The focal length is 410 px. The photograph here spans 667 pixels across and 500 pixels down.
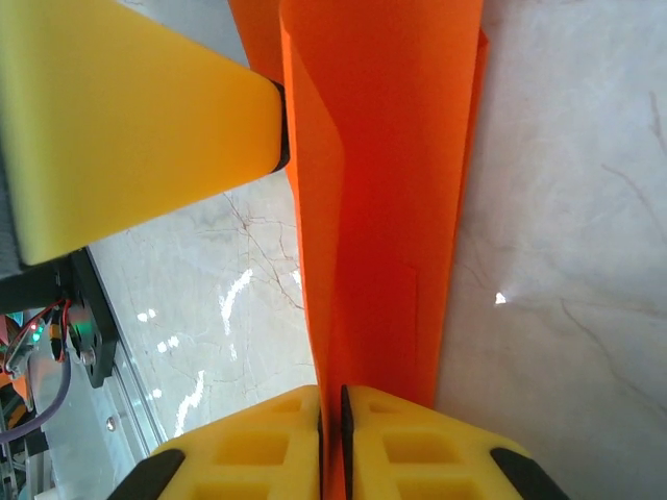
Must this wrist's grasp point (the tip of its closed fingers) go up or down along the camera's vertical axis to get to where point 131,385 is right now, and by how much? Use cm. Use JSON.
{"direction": "down", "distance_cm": 4.9}

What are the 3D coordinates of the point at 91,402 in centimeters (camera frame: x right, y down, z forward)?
(-19.7, 12.6, 33.7)

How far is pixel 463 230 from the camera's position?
76 millimetres

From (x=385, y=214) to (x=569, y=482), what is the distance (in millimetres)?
56

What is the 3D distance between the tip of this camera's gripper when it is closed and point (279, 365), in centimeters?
3.8

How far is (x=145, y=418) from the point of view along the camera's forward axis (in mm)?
242

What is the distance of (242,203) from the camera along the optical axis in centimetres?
13.0

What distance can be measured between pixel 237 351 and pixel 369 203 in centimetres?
8.8

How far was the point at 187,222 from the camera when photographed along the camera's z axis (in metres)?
0.163

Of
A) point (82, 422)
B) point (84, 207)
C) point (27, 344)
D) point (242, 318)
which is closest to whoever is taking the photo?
point (84, 207)

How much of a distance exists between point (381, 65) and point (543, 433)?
0.072 metres

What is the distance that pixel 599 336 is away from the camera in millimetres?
61

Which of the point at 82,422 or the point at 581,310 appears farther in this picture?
the point at 82,422

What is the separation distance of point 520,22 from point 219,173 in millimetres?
52

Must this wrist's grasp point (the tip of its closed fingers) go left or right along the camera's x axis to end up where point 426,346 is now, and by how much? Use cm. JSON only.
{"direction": "right", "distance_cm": 1.8}

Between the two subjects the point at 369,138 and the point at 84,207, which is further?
the point at 369,138

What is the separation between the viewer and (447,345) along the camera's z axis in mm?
81

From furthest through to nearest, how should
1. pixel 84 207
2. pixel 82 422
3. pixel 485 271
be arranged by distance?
pixel 82 422
pixel 485 271
pixel 84 207

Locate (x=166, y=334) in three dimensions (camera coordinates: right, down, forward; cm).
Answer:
(-7.8, 4.0, 19.7)

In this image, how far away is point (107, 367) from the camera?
0.282 m

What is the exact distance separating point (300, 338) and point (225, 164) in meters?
0.067

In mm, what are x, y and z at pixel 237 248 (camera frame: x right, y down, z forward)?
(-30, -1, 136)

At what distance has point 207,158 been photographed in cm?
6.0

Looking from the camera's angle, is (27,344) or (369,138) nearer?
(369,138)

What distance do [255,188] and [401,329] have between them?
0.064 meters

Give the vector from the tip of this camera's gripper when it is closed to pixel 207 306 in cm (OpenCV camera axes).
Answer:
(-4.8, -1.4, 6.6)

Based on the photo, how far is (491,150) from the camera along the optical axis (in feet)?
0.228
